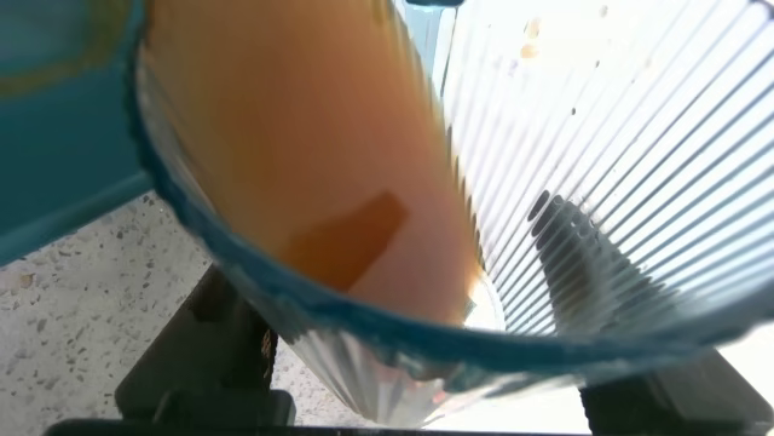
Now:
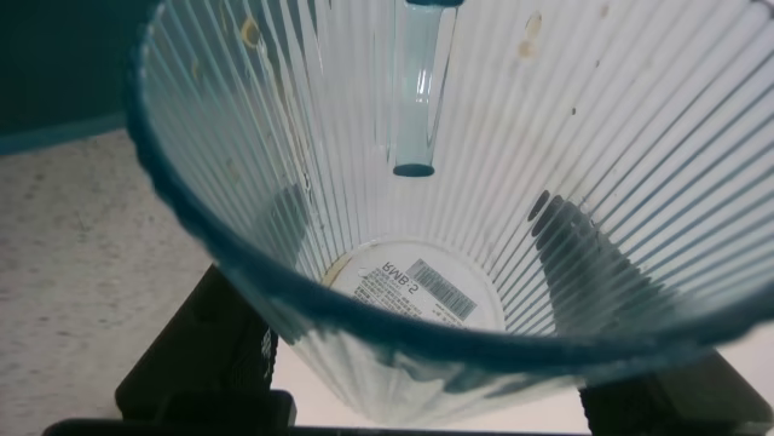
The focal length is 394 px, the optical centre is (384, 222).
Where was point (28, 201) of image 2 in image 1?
[146, 291]
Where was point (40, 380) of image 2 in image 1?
out of view
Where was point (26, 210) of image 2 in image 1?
[146, 299]
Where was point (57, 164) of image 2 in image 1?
[161, 247]
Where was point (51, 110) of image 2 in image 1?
[60, 195]
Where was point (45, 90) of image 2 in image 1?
[60, 174]
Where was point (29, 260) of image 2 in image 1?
hidden
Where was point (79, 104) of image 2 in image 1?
[94, 178]
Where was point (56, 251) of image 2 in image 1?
hidden
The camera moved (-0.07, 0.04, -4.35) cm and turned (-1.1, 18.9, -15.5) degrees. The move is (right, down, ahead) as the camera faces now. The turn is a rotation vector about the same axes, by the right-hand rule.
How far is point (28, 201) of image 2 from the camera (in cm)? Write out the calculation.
Same point in image 1: (146, 291)
Lens distortion: small
Without the rotation = (146, 291) rotated by (1.1, -18.9, 15.5) degrees = (-98, 195)
Parallax in x = -98 - 28 = -126 px
Pixels from centre = -98 - 384 = -482 px
Depth = (focal length * move right - pixels from centre * move ahead) / parallax = (394 * (-0.07) - (-482) * (-4.35)) / (-126) = (-27.58 - 2096.7) / (-126) = -2124.28 / (-126) = 16.9 cm
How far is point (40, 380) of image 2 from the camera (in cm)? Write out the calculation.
Same point in image 1: out of view, so can't triangulate
Depth ~ 20.5 cm
